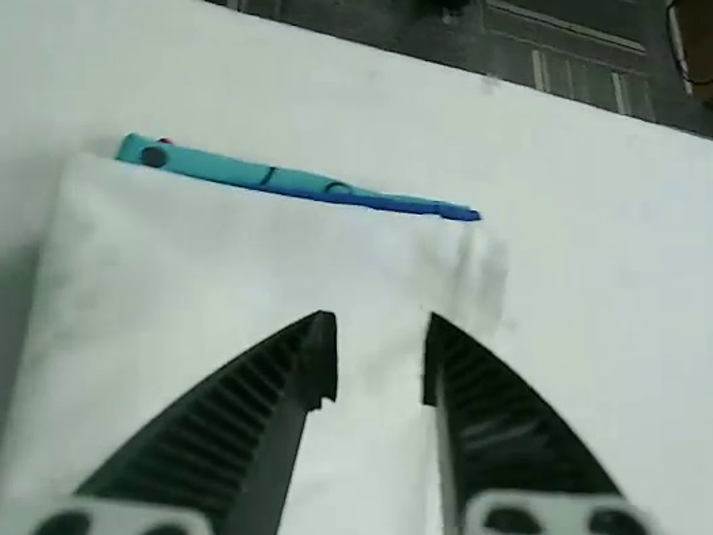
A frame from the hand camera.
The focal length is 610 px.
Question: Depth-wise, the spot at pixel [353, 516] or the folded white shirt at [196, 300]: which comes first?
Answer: folded white shirt at [196, 300]

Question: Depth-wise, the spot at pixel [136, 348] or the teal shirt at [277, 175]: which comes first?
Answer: spot at pixel [136, 348]

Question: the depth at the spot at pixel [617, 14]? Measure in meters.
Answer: 1.495

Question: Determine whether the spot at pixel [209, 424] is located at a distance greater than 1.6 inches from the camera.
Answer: yes

